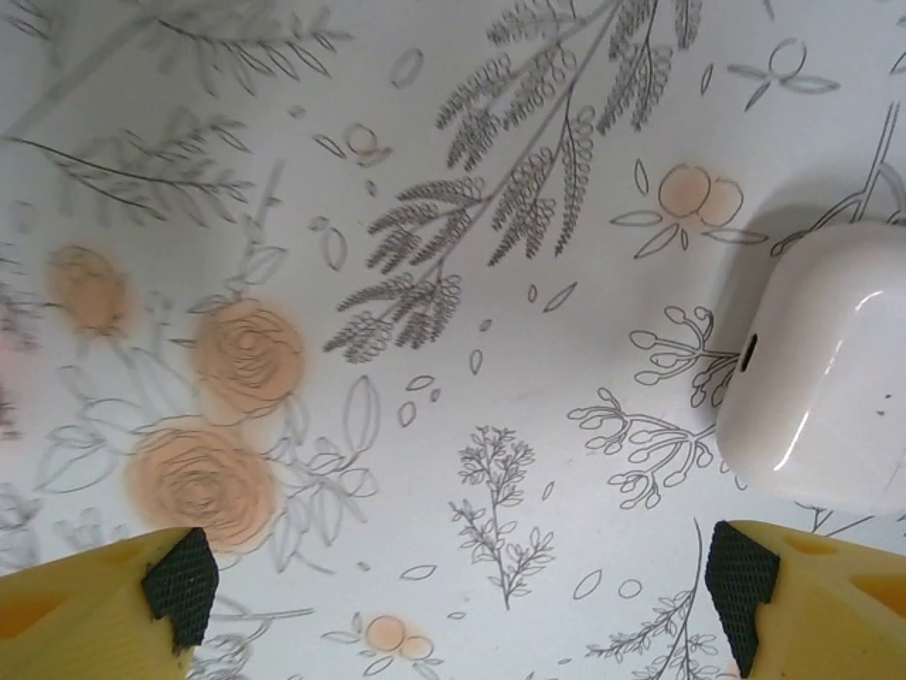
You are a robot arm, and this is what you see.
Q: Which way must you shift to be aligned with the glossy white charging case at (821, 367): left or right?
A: right
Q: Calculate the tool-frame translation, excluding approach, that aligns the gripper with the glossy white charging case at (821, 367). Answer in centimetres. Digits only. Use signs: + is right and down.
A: 6.9, -2.2
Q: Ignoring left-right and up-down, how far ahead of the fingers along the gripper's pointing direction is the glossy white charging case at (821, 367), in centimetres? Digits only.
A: 2.3
